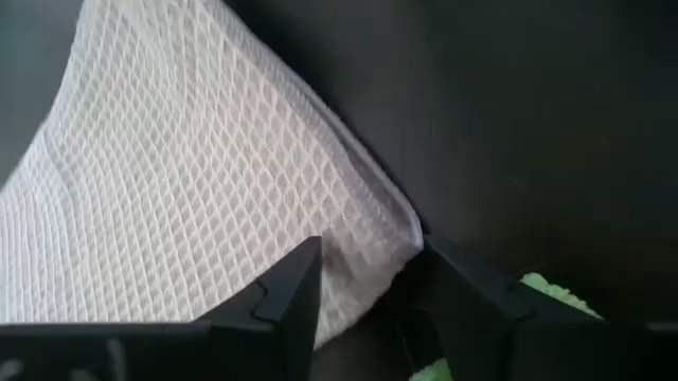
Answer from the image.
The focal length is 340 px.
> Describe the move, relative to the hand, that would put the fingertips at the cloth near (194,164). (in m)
left 0.077, up 0.015, forward 0.052
